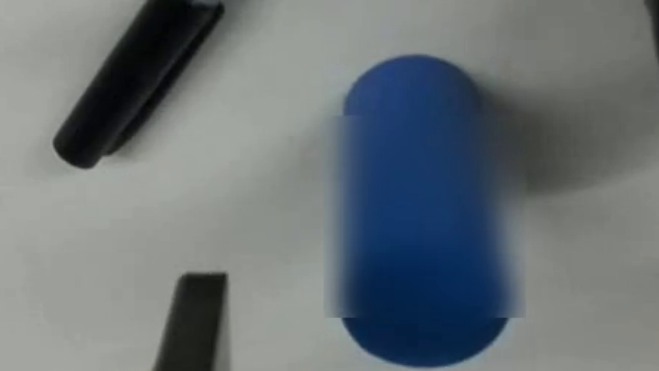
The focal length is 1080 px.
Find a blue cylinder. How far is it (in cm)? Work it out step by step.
Location: (421, 231)
Edge pixels: (340, 211), (497, 211)
Apparent size = 497 − 340 = 157 px
True size ≈ 2.6 cm
Depth = focal length × true size / apparent size = 1080 × 2.6 / 157 = 17.9 cm
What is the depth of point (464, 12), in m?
0.21
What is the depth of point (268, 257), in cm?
25.0
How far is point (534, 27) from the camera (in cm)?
21.4
